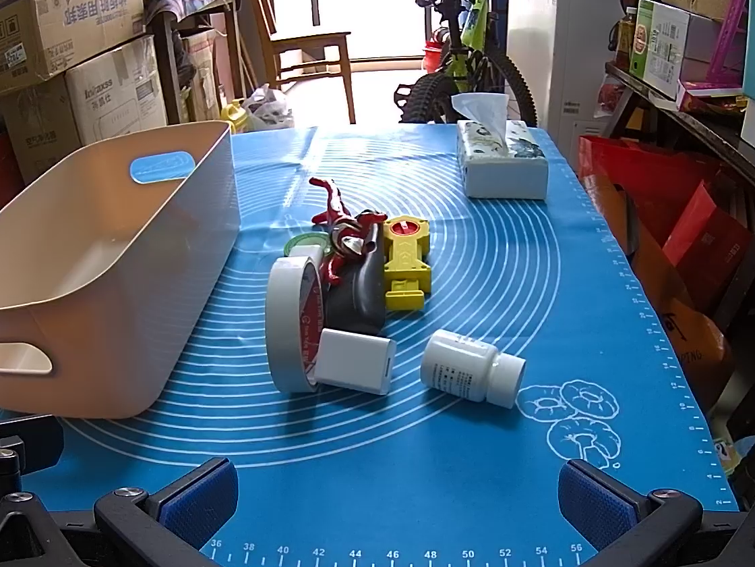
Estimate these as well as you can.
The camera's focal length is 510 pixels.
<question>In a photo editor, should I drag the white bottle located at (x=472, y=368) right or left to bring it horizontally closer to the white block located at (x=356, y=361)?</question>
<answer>Left</answer>
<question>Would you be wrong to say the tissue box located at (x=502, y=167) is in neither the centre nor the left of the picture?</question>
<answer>No</answer>
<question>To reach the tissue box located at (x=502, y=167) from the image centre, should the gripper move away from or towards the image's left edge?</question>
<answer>Away from</answer>
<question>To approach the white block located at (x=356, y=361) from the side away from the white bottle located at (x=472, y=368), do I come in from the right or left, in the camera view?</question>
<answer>Left</answer>
